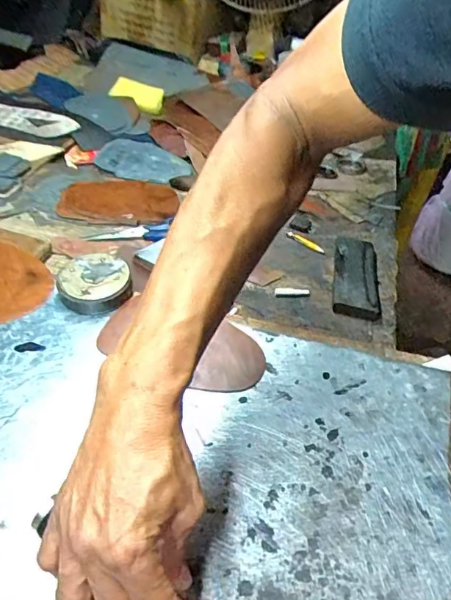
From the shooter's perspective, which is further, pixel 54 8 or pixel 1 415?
pixel 54 8

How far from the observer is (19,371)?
0.445m

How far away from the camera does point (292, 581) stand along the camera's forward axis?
0.324 m

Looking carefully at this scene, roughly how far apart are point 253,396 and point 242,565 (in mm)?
142

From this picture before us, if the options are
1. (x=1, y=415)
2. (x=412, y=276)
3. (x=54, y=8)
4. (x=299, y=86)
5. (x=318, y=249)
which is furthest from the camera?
(x=412, y=276)

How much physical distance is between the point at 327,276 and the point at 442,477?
29.2 centimetres

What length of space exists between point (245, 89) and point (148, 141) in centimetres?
25.3

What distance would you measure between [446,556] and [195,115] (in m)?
0.809

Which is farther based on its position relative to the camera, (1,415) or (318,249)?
(318,249)

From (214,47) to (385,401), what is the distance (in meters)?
1.025

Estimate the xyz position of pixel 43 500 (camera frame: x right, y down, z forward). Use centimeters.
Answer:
(-13.6, 15.0, 35.7)

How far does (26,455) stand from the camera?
1.264 feet

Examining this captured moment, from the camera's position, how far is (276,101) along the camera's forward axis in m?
0.315

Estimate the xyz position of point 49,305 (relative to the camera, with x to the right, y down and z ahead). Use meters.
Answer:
(-0.186, 0.006, 0.506)

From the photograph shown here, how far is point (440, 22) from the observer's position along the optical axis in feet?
0.761

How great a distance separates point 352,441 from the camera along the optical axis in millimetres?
402

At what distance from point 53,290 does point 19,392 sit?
12.9 cm

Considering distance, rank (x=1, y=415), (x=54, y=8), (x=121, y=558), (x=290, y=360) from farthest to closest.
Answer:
1. (x=54, y=8)
2. (x=290, y=360)
3. (x=1, y=415)
4. (x=121, y=558)

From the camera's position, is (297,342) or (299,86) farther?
(297,342)

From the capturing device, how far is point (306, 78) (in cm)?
30.8

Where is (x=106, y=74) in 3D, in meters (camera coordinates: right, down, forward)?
(-0.263, -0.497, 1.054)

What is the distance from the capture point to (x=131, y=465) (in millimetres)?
262

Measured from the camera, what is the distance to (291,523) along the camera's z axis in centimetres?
35.2
